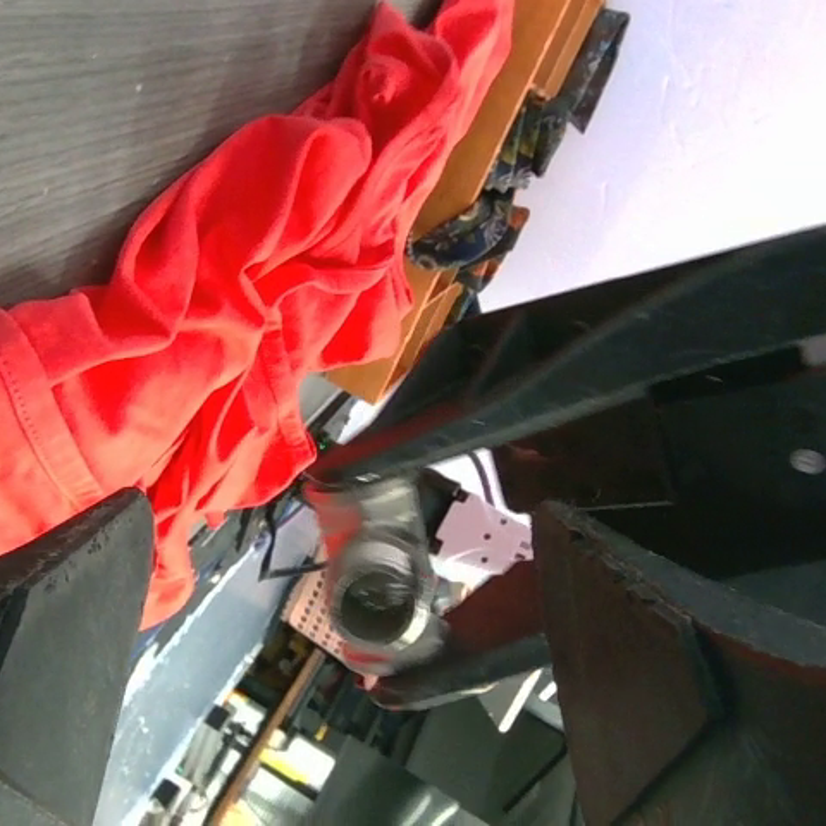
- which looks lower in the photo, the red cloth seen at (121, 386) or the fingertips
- The fingertips
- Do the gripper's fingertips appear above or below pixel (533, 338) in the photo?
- Below
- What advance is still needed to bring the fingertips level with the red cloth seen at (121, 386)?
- 6.9 centimeters
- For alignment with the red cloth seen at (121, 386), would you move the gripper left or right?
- Left
